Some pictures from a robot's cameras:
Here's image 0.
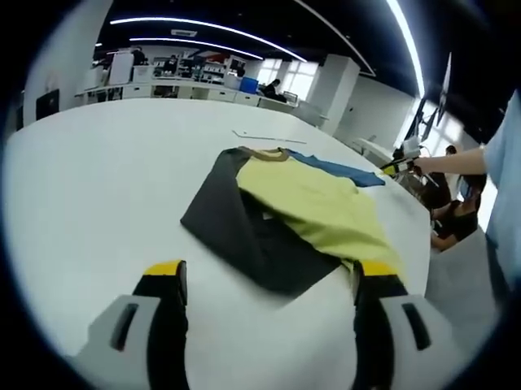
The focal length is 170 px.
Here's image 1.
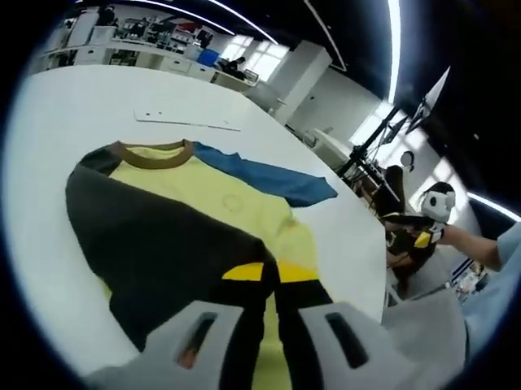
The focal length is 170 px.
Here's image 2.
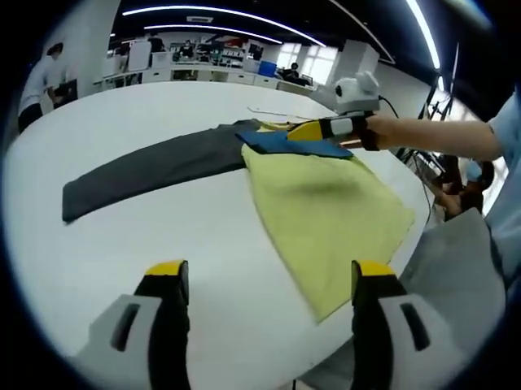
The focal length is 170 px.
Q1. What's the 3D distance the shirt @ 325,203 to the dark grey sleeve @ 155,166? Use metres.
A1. The shirt @ 325,203 and the dark grey sleeve @ 155,166 are 0.270 m apart.

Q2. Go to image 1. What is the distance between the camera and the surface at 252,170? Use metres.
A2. The surface at 252,170 has a depth from the camera of 0.323 m.

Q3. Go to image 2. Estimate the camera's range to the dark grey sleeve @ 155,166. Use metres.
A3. The estimated depth of the dark grey sleeve @ 155,166 from the camera is 0.215 m.

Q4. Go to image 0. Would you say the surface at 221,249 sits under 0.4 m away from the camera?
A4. Yes

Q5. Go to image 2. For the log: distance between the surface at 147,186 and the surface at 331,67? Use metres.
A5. The distance separating the surface at 147,186 and the surface at 331,67 is roughly 5.898 m.

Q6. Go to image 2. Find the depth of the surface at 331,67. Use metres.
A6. From the lens, the surface at 331,67 is about 4.066 m away.

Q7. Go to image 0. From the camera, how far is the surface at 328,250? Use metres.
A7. Relative to the camera, the surface at 328,250 sits at a depth of 0.197 m.

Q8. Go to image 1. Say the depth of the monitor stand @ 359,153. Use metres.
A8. The distance from the camera to the monitor stand @ 359,153 is 0.853 m.

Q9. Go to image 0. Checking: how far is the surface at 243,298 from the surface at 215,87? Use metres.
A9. distance from the surface at 243,298 to the surface at 215,87 is roughly 2.593 m

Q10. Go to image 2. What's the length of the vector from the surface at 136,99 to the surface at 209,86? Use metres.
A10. The estimated distance from the surface at 209,86 to the surface at 136,99 is 0.396 m.

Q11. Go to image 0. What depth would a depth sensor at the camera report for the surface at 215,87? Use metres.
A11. Seen from the camera, the surface at 215,87 lies at a depth of 2.041 m.

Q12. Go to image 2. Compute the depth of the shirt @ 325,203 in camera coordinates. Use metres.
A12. The distance between the lens and the shirt @ 325,203 is 0.260 m.

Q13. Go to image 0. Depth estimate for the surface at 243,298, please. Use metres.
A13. Along the camera's viewing axis, the surface at 243,298 is 0.131 m out.

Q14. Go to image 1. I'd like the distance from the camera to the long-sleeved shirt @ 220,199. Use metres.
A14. The long-sleeved shirt @ 220,199 appears at a camera distance of 0.224 m.

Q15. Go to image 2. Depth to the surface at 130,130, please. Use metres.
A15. The surface at 130,130 has a depth from the camera of 0.282 m.

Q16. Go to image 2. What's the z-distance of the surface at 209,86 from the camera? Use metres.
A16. The camera sees the surface at 209,86 at a depth of 0.719 m.

